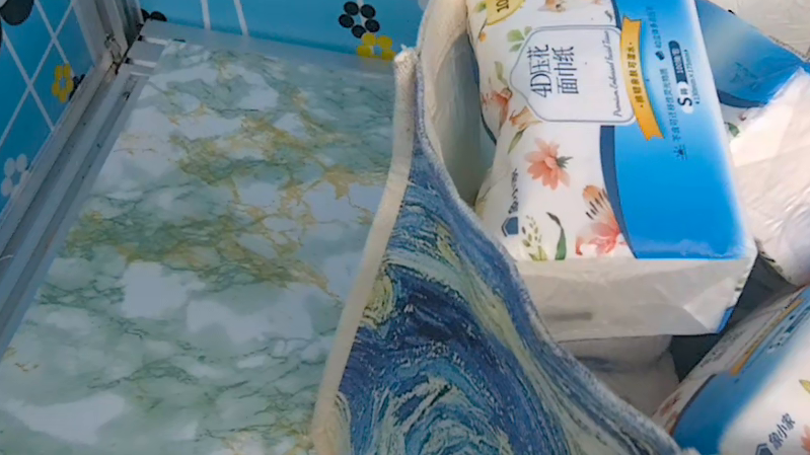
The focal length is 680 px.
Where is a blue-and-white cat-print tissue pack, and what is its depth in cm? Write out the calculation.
Position in the image: (605, 198)
Opposite edges: (492, 160), (726, 144)
Apparent span = √((726 - 492)² + (160 - 144)²) = 235 px
Physical span ≈ 8.0 cm
Distance = focal length · physical span / apparent span = 680 · 8.0 / 235 = 23.1 cm
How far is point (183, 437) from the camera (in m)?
0.414
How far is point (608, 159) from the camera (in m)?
0.230
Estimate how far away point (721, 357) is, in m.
0.295
